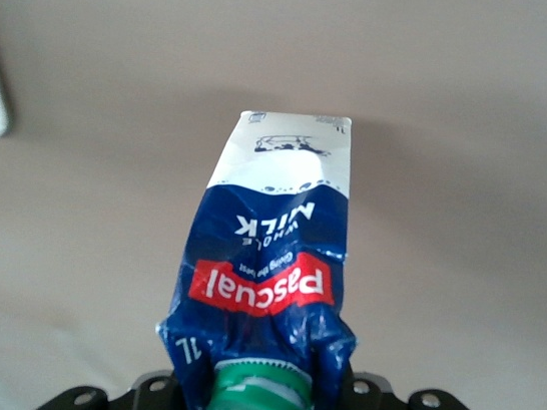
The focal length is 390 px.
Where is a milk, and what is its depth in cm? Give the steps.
Location: (270, 273)
Opposite edges: (176, 282), (343, 282)
Size in pixels = 343 - 176 = 167 px
True size ≈ 5.5 cm
Depth = focal length · true size / size in pixels = 390 · 5.5 / 167 = 12.8 cm
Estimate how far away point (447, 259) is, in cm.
42.7
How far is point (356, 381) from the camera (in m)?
0.117
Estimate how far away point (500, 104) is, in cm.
34.1
